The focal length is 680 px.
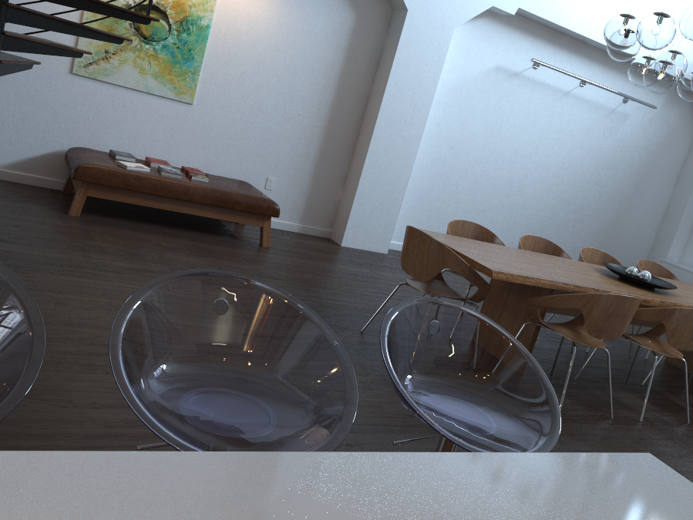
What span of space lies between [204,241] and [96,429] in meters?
3.42

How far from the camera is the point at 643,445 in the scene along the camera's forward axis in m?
4.14

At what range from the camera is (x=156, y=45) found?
248 inches

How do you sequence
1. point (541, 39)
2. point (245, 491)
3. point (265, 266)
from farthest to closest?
point (541, 39) → point (265, 266) → point (245, 491)

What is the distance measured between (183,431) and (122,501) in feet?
1.11

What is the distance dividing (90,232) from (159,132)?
1632 millimetres

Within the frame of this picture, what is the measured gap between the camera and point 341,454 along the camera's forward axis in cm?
124

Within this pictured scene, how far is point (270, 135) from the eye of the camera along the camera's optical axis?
23.1ft

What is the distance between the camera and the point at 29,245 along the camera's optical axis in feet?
15.1

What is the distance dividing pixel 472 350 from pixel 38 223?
4186 mm

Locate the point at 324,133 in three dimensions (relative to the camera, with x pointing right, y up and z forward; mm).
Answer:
(-229, 1348, 7287)

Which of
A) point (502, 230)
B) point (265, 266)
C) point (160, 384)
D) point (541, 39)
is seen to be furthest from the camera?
point (502, 230)

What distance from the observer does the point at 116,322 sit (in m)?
1.35

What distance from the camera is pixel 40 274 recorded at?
414cm

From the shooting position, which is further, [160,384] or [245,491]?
[160,384]

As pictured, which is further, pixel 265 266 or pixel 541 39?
pixel 541 39

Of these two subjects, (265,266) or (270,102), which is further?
(270,102)

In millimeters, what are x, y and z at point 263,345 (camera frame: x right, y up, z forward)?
(-196, -201, 1616)

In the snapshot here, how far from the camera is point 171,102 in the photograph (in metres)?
6.53

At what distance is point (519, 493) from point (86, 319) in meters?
2.96

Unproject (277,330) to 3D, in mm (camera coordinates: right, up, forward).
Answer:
(-163, -167, 1617)

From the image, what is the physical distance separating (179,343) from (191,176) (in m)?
4.85

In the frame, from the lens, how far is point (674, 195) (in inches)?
386
